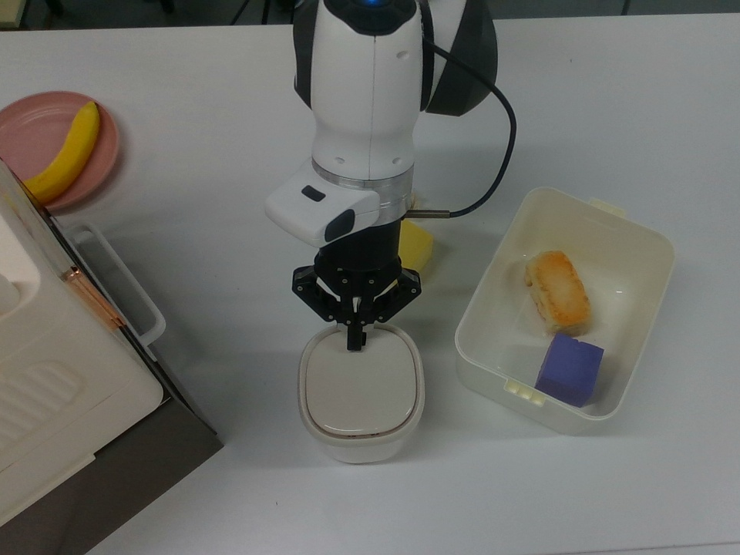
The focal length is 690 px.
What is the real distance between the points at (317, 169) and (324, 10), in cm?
12.6
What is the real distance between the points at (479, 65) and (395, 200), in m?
0.138
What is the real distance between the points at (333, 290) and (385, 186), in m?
0.148
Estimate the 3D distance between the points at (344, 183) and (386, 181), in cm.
3.4
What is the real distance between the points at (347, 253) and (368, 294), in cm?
7.1
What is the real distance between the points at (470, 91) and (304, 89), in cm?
14.5
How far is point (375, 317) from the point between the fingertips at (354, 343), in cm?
4.9
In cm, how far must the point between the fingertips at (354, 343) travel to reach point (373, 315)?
5.1
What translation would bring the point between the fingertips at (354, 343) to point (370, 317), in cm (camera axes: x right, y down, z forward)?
2.0, -3.0, -3.9
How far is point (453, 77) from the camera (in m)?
0.593
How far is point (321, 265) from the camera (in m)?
0.646
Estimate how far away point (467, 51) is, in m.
0.586
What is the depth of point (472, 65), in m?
0.591
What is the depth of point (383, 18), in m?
0.487
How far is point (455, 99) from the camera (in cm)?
61.1
